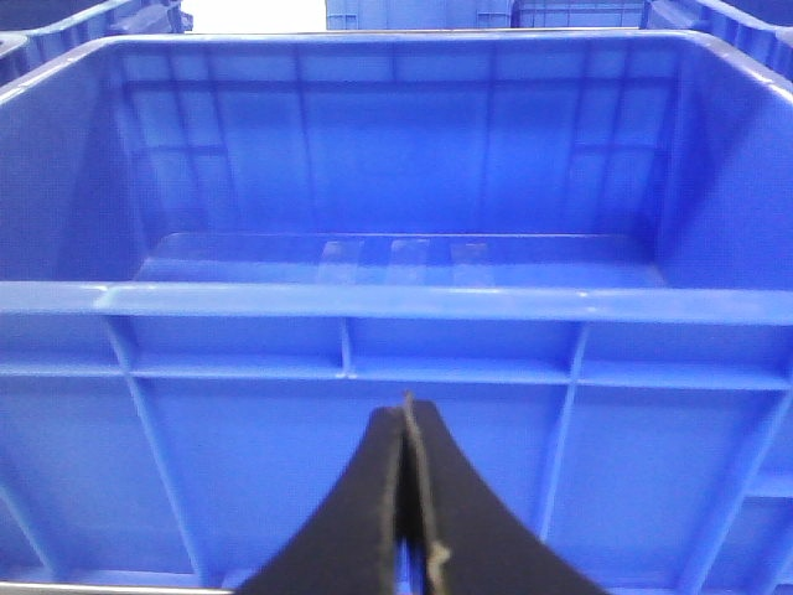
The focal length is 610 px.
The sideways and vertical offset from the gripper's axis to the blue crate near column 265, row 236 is 11 centimetres left and 7 centimetres down.
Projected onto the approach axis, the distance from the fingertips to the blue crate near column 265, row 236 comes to 40 centimetres.
